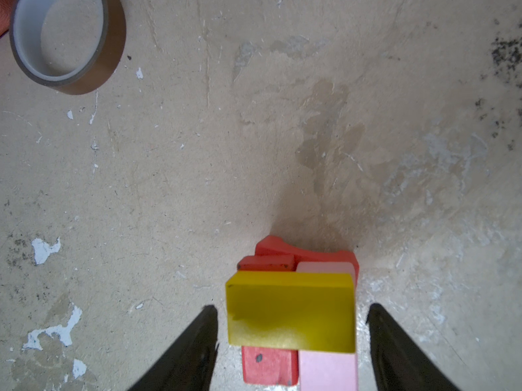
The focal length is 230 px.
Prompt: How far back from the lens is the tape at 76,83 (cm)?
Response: 17.4 centimeters.

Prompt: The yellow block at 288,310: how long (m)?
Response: 0.058 meters.

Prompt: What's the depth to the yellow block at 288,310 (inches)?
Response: 4.0 inches.

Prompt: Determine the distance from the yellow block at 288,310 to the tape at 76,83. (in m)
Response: 0.223 meters.

